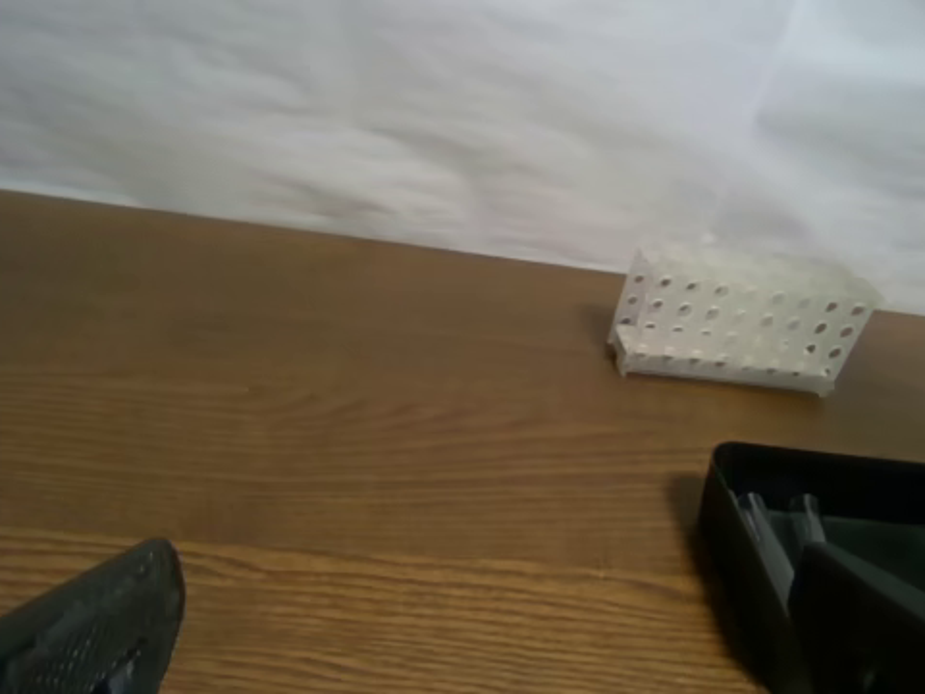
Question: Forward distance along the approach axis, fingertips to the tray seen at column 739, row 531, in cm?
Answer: In the pointing direction, the distance still to close between the jaws and the tray seen at column 739, row 531 is 16.5 cm.

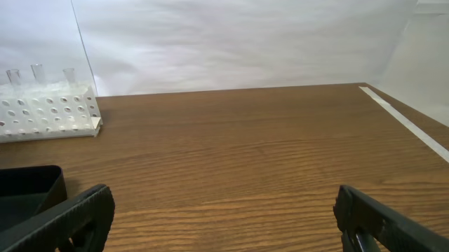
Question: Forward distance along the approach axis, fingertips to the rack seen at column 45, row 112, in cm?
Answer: In the pointing direction, the distance still to close between the jaws and the rack seen at column 45, row 112 is 26.0 cm.

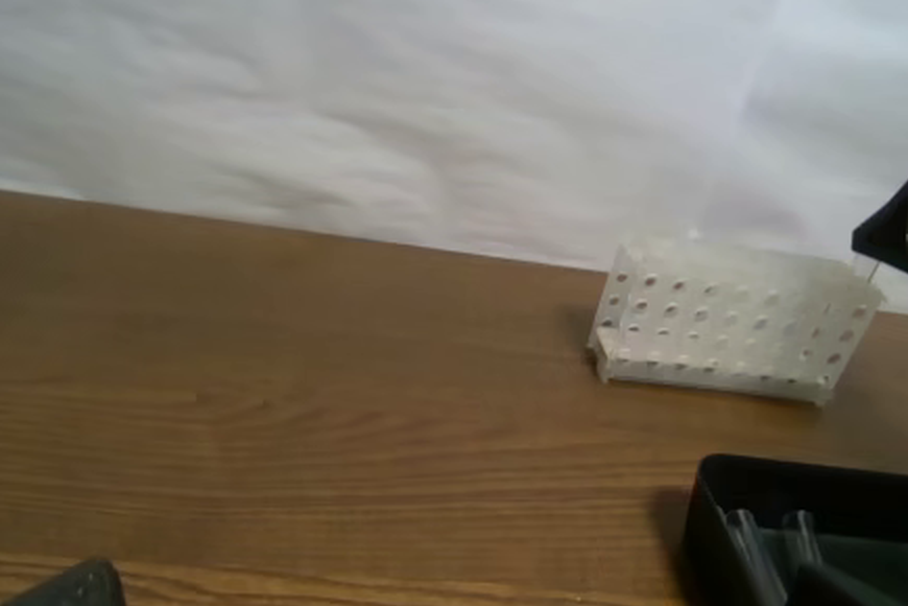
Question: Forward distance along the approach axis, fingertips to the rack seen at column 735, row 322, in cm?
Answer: In the pointing direction, the distance still to close between the jaws and the rack seen at column 735, row 322 is 36.0 cm.

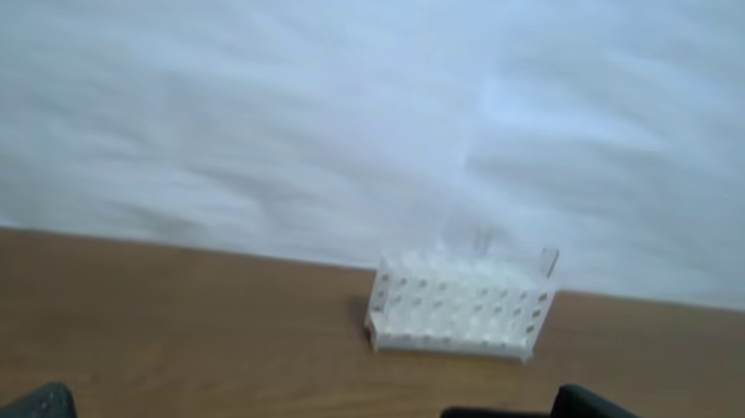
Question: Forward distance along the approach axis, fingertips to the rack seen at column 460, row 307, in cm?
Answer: In the pointing direction, the distance still to close between the jaws and the rack seen at column 460, row 307 is 34.1 cm.

